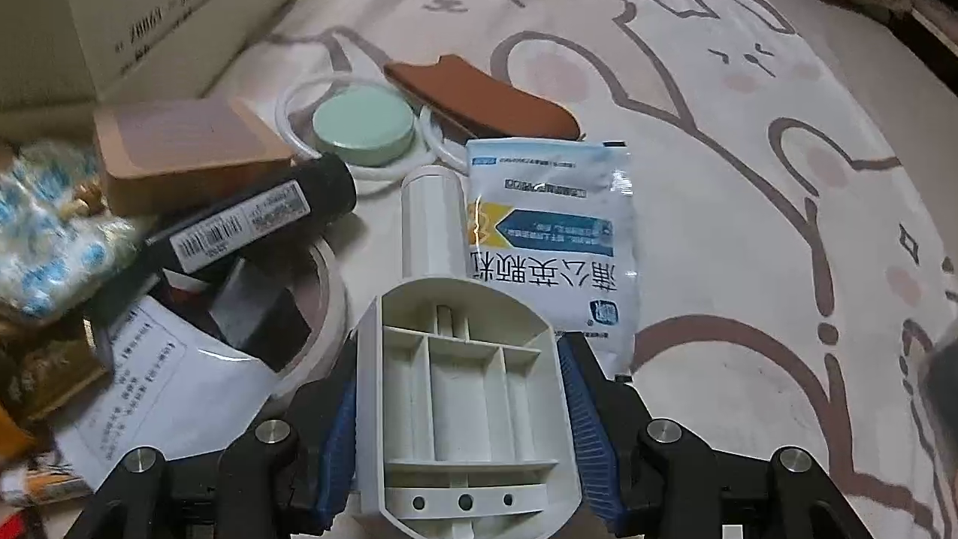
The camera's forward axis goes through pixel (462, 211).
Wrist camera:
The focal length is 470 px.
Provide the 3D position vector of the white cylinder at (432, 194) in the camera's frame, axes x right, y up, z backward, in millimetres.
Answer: (-11, 9, -139)
